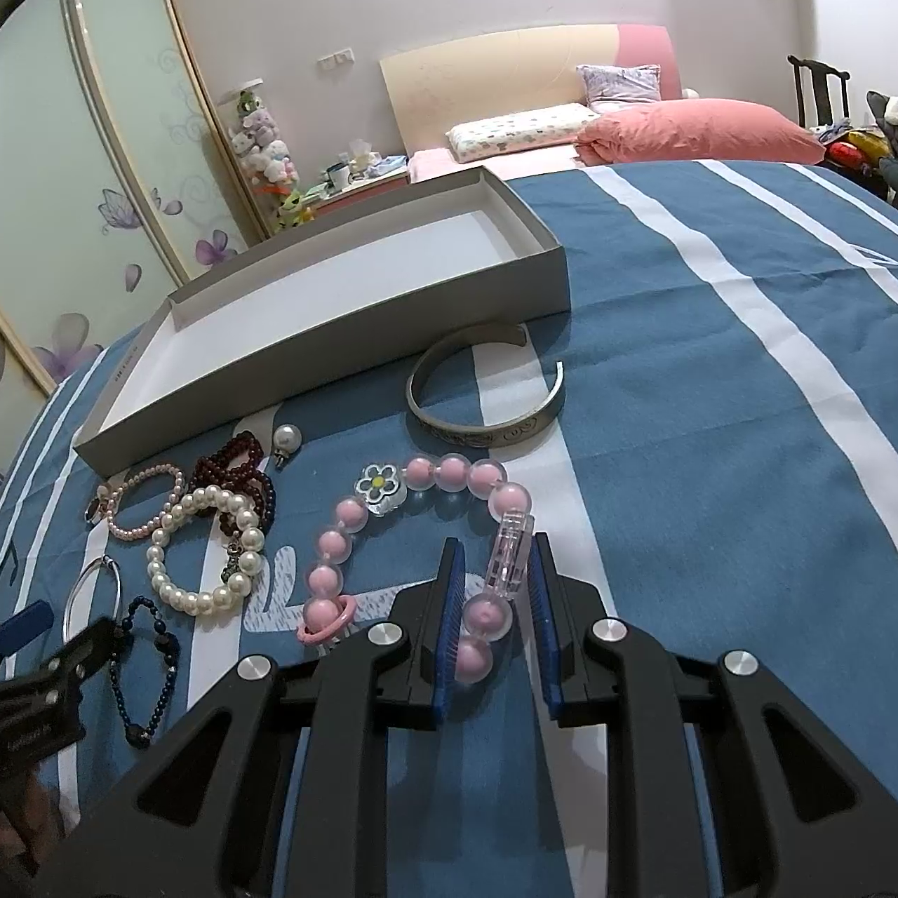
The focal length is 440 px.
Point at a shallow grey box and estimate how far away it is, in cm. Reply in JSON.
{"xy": [330, 337], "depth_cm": 18.7}
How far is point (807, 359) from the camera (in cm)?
15.6
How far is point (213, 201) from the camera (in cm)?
144.2
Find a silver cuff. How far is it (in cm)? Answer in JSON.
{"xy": [491, 400], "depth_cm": 17.6}
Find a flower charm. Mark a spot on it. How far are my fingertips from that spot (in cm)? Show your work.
Where the fingertips would meet: pixel (501, 561), depth ≈ 12.9 cm
Flower charm: pixel (380, 486), depth ≈ 14.9 cm
Ahead = object depth - fingertip depth = 14.9 - 12.9 = 2.0 cm
Right of the fingertips ≈ -4.3 cm
Down from the fingertips ≈ -2.1 cm
Total distance = sqrt(ahead^2 + right^2 + down^2) = sqrt(2.0^2 + (-4.3)^2 + (-2.1)^2) = 5.2 cm
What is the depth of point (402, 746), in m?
0.10
